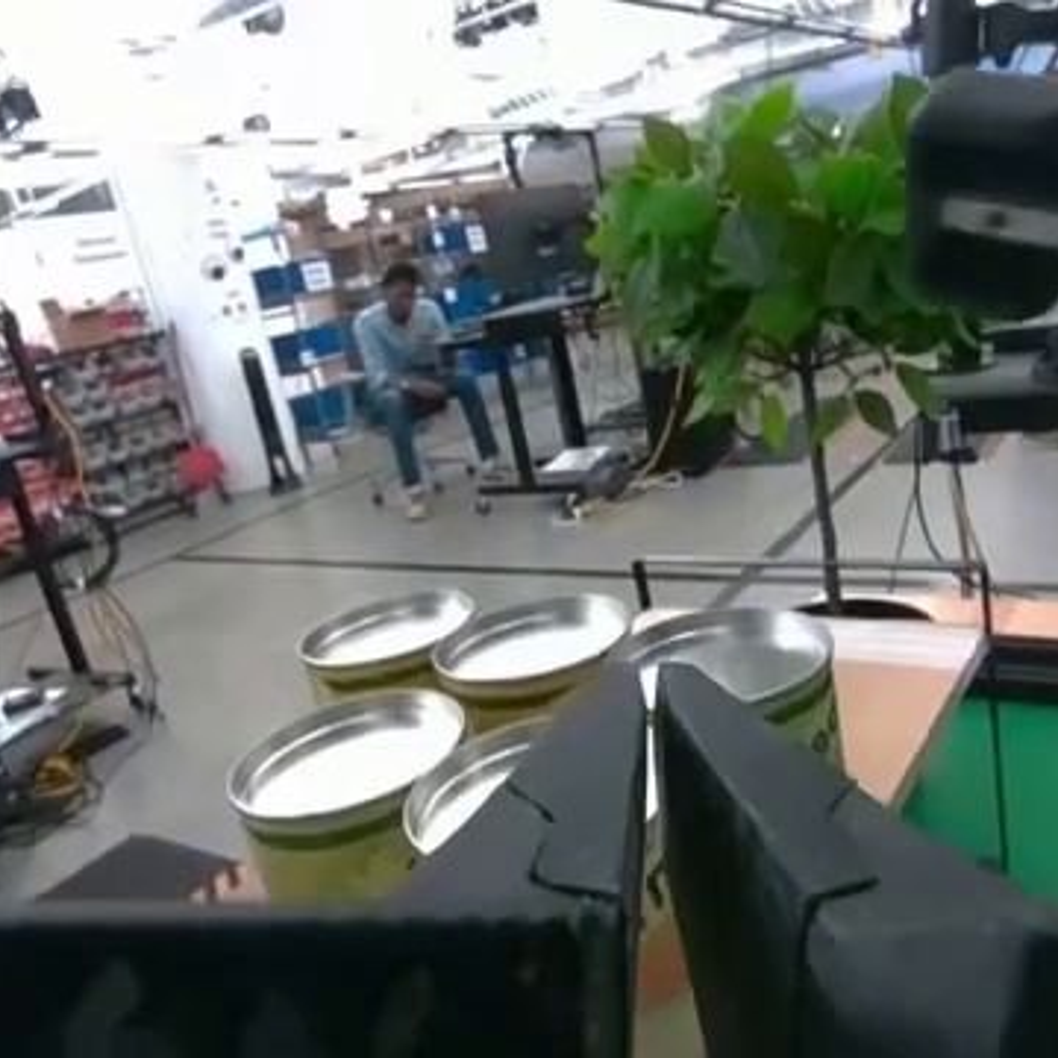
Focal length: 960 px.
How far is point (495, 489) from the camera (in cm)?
456.6
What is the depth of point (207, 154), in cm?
518.0
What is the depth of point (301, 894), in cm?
23.7
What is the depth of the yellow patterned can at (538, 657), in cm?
30.2
